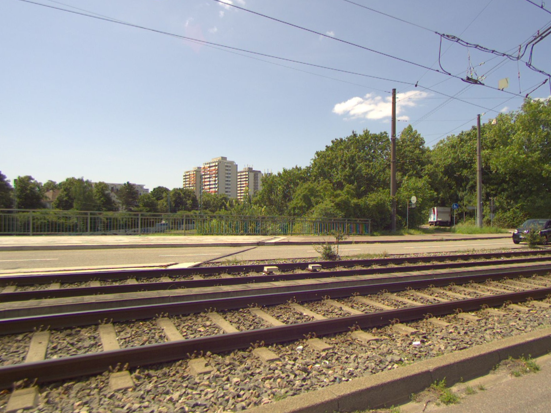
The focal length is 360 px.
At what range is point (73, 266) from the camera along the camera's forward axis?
767cm

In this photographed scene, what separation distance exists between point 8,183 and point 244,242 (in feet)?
280

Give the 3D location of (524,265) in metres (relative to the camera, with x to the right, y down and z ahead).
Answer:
(6.50, 1.47, 9.30)

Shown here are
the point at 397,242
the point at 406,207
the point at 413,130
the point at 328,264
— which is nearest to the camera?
the point at 328,264

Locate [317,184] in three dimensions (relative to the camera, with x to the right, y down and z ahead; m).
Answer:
(3.43, -1.71, 29.30)

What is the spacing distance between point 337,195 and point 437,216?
160ft

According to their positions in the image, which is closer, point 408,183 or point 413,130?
point 408,183

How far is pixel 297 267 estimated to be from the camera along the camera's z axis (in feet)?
29.5

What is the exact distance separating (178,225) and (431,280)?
51.1ft

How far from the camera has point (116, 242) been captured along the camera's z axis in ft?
48.3

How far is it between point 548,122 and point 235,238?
51232mm

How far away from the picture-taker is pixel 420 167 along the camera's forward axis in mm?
41971

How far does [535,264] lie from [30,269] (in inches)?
505

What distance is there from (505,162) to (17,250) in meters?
55.4

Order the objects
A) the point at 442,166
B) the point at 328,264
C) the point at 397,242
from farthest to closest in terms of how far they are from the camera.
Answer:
the point at 442,166 → the point at 397,242 → the point at 328,264

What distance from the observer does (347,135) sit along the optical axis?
127 feet

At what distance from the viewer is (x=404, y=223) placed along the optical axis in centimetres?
3121

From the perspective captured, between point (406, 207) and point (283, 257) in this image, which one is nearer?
point (283, 257)

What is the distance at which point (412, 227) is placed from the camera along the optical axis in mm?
30813

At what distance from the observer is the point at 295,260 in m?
9.45

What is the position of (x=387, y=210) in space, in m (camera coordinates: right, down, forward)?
(9.35, 0.35, 29.81)

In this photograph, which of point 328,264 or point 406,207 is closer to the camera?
point 328,264

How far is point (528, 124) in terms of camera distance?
50044 mm
